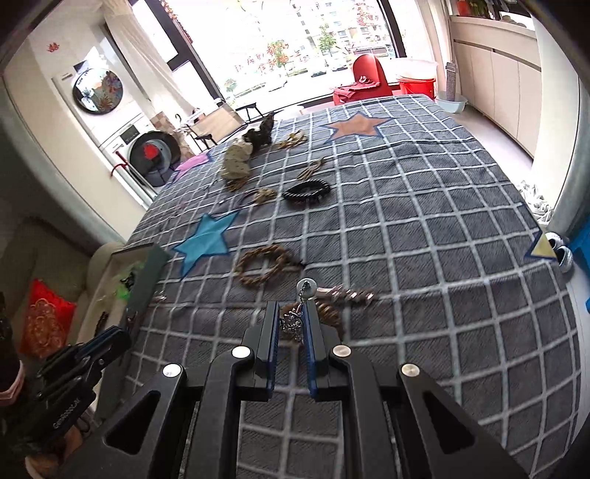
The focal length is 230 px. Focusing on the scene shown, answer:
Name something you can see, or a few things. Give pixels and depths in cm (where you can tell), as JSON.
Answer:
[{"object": "box", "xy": [146, 279], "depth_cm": 28.9}, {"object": "silver chain charm", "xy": [295, 318]}]

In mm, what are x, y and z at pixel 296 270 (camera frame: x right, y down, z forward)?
(8, 18, 224)

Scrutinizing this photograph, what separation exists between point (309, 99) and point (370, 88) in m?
0.708

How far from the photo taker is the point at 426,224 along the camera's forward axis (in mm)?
194

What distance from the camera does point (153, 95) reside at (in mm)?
1514

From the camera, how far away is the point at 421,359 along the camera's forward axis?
131mm

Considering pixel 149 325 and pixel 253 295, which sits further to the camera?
pixel 149 325

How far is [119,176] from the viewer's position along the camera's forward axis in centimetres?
102.9

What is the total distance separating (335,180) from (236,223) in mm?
149

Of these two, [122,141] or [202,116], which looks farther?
[202,116]

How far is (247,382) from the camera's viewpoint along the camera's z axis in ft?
0.212

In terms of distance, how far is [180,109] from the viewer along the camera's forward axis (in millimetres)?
1645

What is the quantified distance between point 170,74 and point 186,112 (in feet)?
1.495

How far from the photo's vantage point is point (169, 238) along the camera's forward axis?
0.372 m

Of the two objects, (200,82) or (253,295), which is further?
(200,82)

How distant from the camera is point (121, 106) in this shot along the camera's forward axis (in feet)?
3.850

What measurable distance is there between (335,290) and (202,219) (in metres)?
0.265

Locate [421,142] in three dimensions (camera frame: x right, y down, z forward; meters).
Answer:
(0.200, -0.166, 0.270)
